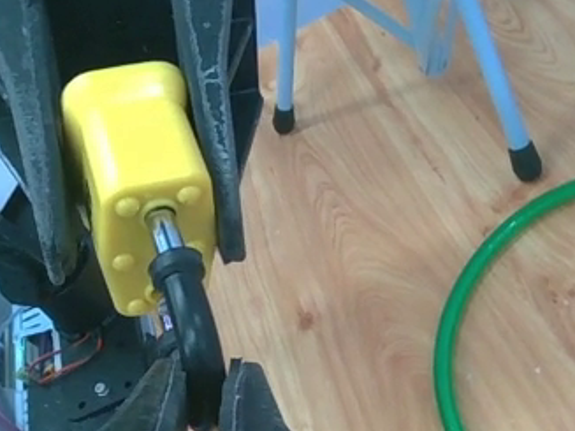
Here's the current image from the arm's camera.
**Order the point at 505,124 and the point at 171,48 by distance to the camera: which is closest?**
the point at 171,48

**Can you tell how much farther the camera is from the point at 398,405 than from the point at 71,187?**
around 0.313 m

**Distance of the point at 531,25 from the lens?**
around 0.667 m

